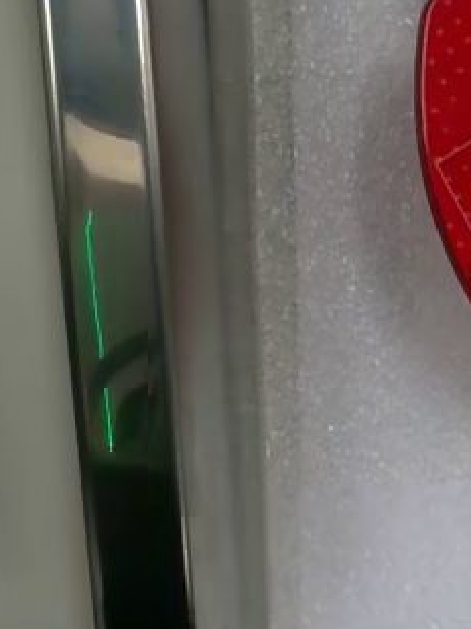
[request] Measure the straight-line distance from the spot at pixel (338,39) to the metal tray at pixel (132,317). Answer in metres.
[reply] 0.045 meters.
[request] So how far away from us is the metal tray at pixel (132,317) in this picture in metres?
[reply] 0.097 meters.
[request] Check: the spot at pixel (338,39) nearer than 0.2 meters to camera? (yes/no)
[reply] Yes.
[request] What distance is the spot at pixel (311,230) from the camera at in metres?
[reply] 0.109 meters.
